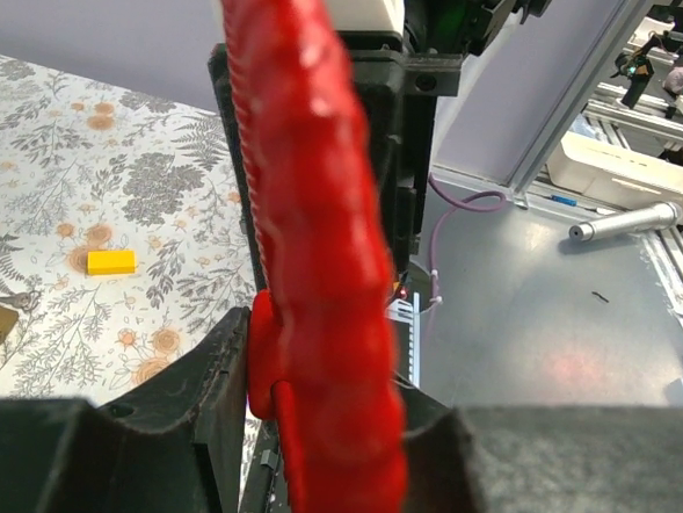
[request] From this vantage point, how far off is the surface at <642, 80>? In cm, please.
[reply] 119 cm from the camera.
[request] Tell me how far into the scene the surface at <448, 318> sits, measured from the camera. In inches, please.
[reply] Roughly 24 in.
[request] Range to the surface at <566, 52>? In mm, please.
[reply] 729 mm.
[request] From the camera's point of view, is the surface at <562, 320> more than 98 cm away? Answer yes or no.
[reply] No.
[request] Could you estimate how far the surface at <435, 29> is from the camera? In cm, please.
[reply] 27 cm, roughly.
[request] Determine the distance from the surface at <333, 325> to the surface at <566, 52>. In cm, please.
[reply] Roughly 79 cm in a straight line.
